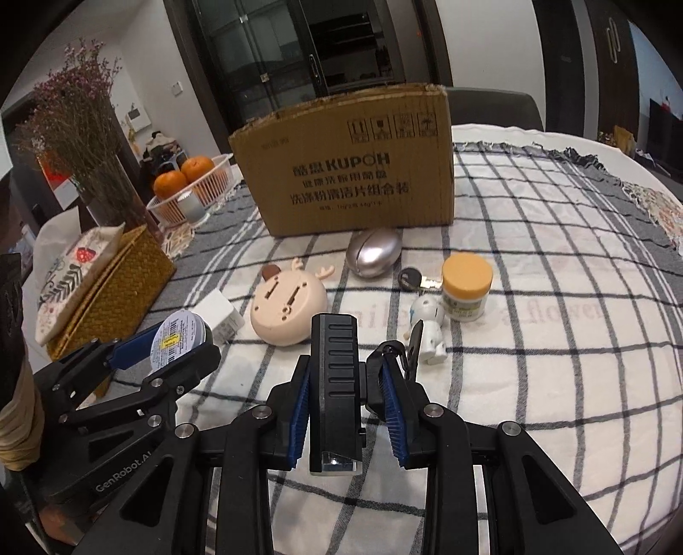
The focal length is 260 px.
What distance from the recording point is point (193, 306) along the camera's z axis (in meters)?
0.293

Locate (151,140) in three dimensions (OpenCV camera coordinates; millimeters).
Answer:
(-1464, -1156, 1321)

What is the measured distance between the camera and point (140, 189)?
1.382 metres

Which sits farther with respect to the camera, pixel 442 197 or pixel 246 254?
pixel 246 254

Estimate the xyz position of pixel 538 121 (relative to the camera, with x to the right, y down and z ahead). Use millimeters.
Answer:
(587, -526, 503)

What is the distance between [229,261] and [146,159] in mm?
1874

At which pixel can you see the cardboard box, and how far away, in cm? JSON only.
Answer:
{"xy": [345, 170], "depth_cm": 24.3}

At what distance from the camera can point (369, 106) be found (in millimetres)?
187

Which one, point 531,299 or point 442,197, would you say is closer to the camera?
point 531,299

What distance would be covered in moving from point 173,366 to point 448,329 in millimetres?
189

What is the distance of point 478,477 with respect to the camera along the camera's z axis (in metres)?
0.108

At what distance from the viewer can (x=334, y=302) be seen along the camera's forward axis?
0.793ft

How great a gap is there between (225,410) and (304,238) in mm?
221

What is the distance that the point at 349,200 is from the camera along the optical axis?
272mm

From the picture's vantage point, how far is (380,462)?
14.1 centimetres

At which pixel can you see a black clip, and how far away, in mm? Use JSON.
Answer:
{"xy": [335, 384], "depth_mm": 100}

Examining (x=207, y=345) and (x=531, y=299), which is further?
(x=531, y=299)

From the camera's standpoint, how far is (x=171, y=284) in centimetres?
34.3

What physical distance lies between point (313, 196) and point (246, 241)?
14.0 centimetres
